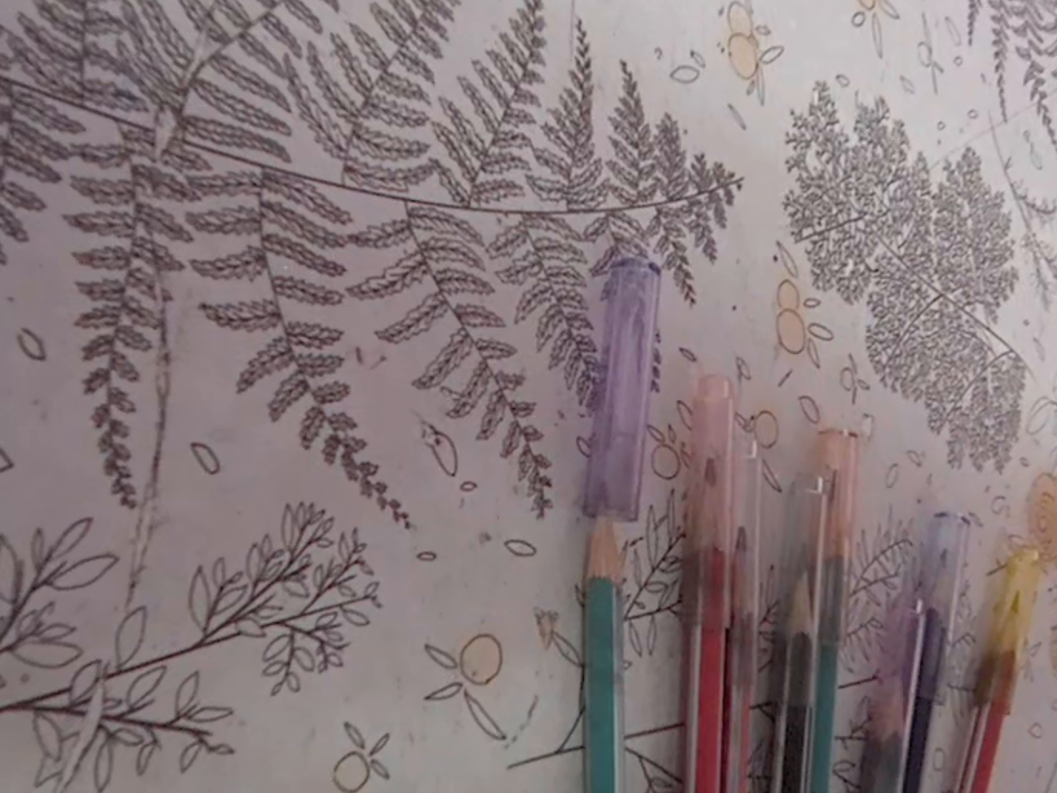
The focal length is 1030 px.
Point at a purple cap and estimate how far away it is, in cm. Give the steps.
Position in the image: (630, 279)
Opposite edges: (611, 516), (634, 256)
Apparent size = √((634 − 611)² + (516 − 256)²) = 261 px
Real size ≈ 4.5 cm
Distance from the camera = focal length × real size ÷ apparent size = 1030 × 4.5 ÷ 261 = 17.8 cm
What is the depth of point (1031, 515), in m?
0.316
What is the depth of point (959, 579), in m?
0.279
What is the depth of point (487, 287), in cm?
17.8
